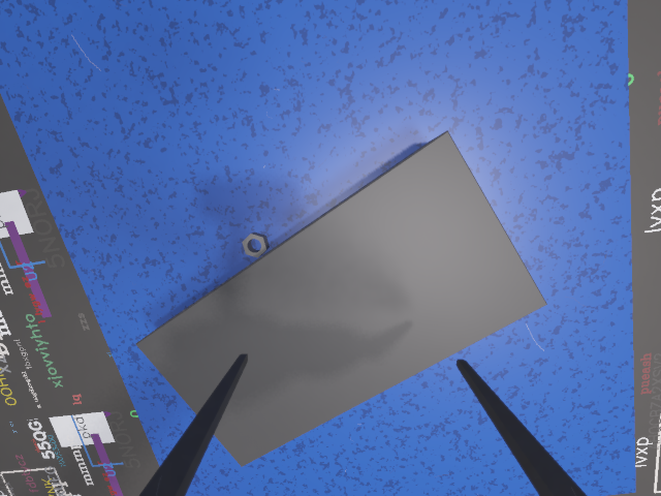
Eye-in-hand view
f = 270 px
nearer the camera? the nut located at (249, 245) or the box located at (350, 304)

The box is nearer.

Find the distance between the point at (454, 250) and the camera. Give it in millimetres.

Estimated at 159 mm.

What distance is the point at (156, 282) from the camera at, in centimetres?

Roughly 21.5 cm from the viewpoint.

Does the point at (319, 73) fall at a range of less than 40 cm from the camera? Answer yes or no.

Yes

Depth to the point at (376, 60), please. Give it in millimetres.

The point at (376, 60) sits about 174 mm away.

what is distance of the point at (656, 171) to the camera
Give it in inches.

7.0 in or so.

